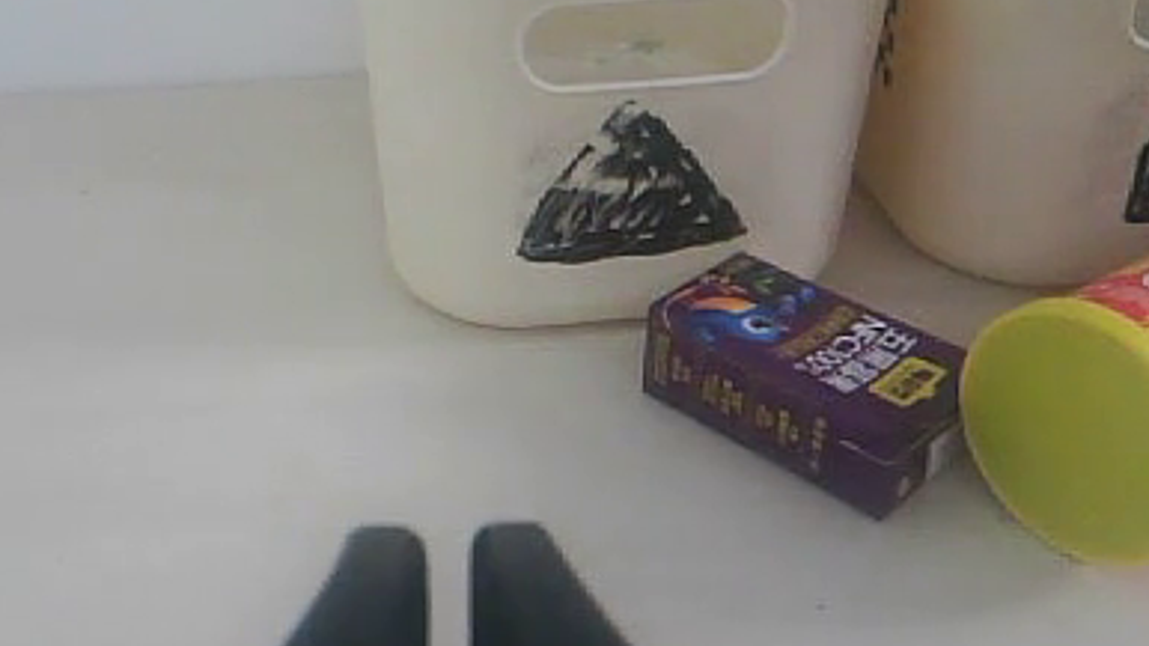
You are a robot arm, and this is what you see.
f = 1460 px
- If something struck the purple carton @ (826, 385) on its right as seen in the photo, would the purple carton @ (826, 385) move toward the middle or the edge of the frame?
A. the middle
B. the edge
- A
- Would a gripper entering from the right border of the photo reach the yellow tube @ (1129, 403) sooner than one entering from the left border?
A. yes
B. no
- A
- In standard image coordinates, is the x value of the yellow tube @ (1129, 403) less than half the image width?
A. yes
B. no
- B
